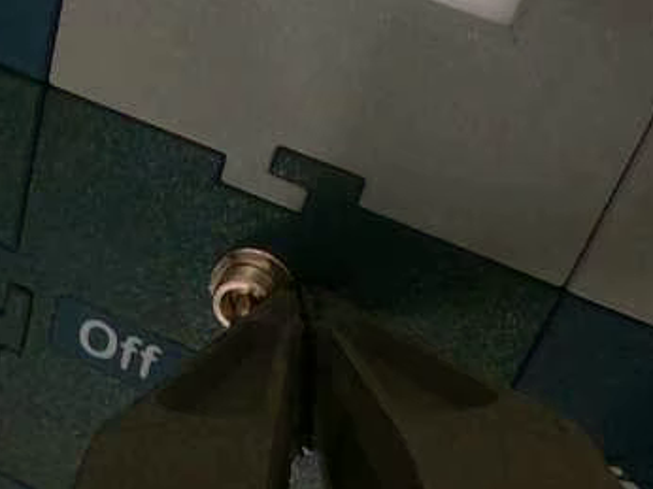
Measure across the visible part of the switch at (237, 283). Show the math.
Real span ≈ 1.5 cm
Endpoints: (212, 302), (276, 255)
Apparent span = √((276 - 212)² + (302 - 255)²) = 79 px
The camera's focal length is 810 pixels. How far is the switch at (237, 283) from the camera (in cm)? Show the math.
Depth = focal length × real span / apparent span = 810 × 1.5 / 79 = 15.4 cm
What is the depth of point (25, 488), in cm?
19.1
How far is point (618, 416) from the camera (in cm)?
13.8
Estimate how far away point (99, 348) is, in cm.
16.9
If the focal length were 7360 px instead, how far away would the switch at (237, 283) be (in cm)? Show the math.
Depth = focal length × real span / apparent span = 7360 × 1.5 / 79 = 139.7 cm
